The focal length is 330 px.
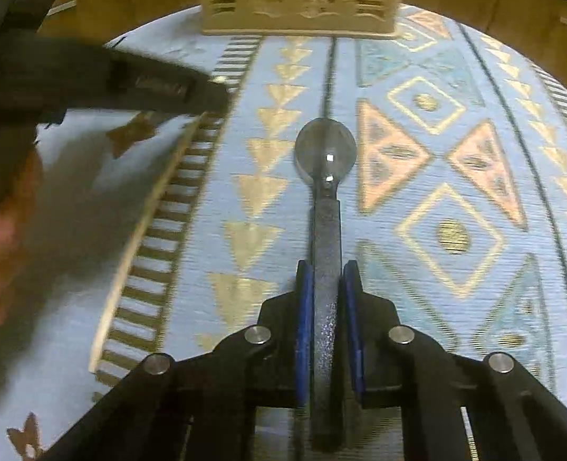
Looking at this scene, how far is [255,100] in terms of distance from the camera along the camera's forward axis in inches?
7.83

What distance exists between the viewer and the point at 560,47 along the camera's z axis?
0.359 metres

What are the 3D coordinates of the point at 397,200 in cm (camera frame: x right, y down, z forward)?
(5.6, -1.4, 15.2)

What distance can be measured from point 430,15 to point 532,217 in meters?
0.258

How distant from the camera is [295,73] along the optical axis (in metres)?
0.212

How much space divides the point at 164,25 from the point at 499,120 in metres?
0.340

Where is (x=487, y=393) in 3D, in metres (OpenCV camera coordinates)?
(0.045, 0.040, 0.058)

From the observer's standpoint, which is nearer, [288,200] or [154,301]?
[154,301]

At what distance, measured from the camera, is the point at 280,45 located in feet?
0.774

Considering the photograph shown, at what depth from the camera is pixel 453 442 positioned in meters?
0.046

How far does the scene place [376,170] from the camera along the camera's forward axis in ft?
0.531

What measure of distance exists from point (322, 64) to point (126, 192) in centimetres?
16.2

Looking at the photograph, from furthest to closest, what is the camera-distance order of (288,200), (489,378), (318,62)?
(318,62) > (288,200) > (489,378)

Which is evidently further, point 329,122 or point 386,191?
point 329,122

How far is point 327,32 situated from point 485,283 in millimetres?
230

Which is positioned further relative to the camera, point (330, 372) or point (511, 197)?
point (511, 197)

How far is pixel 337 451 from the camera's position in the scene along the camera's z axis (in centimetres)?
9.8

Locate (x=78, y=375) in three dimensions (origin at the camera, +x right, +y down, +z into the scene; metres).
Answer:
(-0.097, 0.069, 0.118)

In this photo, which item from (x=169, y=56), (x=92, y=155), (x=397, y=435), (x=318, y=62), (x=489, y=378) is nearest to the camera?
(x=489, y=378)

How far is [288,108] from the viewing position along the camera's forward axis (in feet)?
0.631

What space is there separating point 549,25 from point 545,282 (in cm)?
54.1

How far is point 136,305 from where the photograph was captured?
13.5cm

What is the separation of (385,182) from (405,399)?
115 mm
